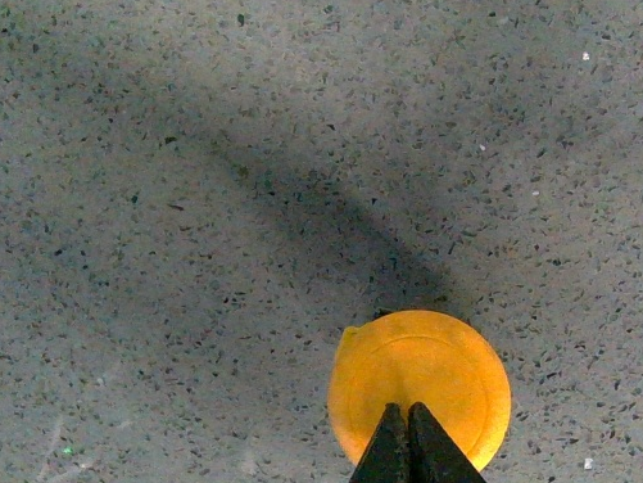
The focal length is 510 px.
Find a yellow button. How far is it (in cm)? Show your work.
Location: (406, 359)
Opposite edges: (330, 384), (510, 393)
Size in the image = sqrt((510 - 330)^2 + (393 - 384)^2) = 180 px
Actual size ≈ 3.6 cm
Depth = focal length * actual size / size in the image = 510 * 3.6 / 180 = 10.2 cm
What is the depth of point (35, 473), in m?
0.18
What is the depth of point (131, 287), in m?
0.18
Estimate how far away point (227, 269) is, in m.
0.17
